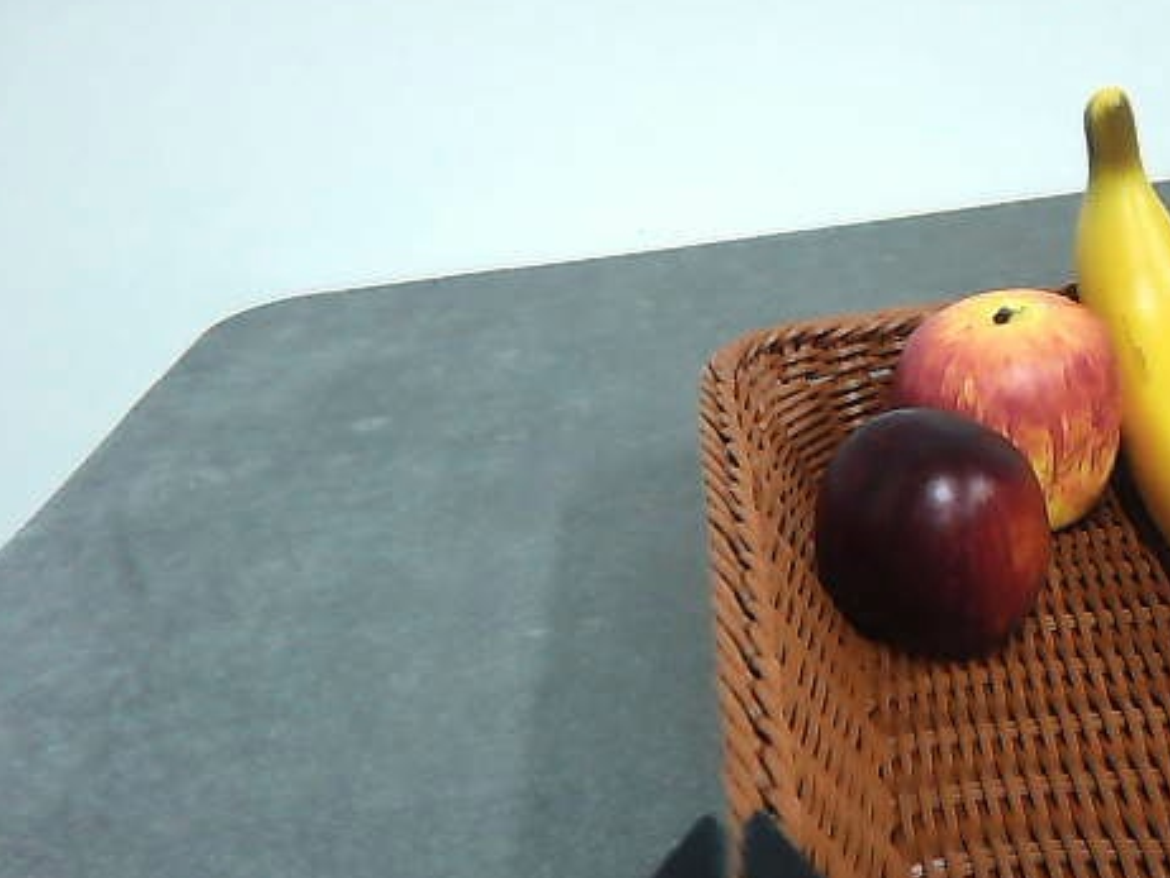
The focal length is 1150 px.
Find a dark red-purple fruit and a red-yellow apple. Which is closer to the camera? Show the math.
Dark red-purple fruit: at (933, 514), depth ≈ 29.4 cm
Red-yellow apple: at (1011, 358), depth ≈ 33.1 cm
Comparison: 29.4 < 33.1
Answer: dark red-purple fruit
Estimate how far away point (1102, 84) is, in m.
0.673
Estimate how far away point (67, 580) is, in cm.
42.9
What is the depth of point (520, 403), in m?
0.526
